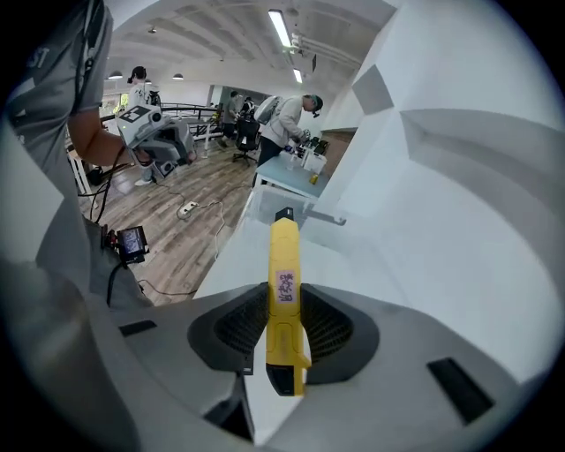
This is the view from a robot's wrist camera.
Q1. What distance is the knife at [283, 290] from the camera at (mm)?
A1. I'd say 103 millimetres.

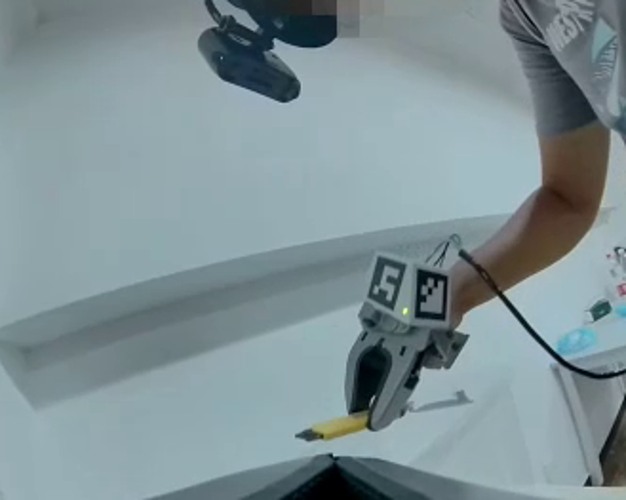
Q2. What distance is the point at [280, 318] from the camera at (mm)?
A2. I'd say 746 millimetres.

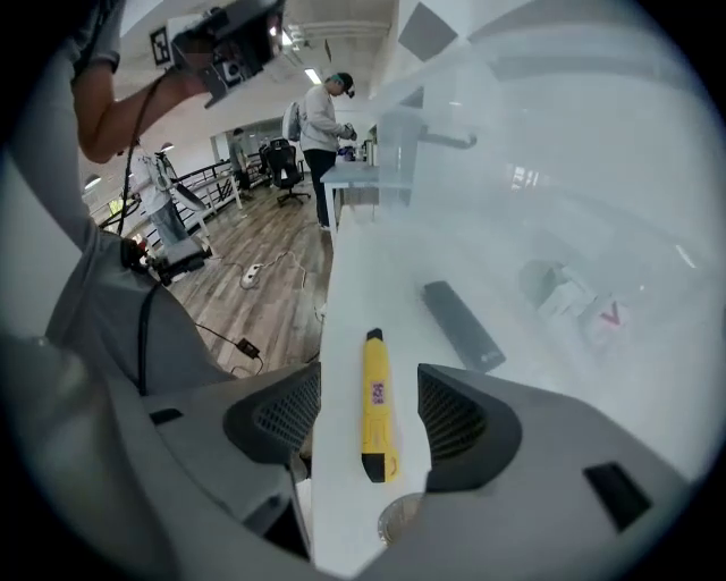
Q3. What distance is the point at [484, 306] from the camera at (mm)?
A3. I'd say 245 millimetres.

